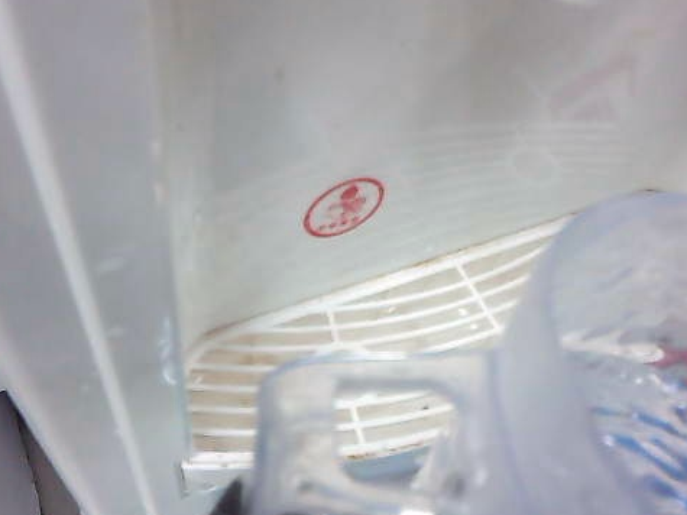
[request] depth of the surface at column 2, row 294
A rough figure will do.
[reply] 10 cm
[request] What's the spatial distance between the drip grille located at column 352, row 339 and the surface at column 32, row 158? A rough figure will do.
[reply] 15 cm
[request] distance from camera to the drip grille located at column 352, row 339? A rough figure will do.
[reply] 23 cm
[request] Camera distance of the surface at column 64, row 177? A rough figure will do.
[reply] 9 cm
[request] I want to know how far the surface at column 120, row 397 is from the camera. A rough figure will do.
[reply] 15 cm
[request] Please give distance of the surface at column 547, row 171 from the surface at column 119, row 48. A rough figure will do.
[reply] 18 cm
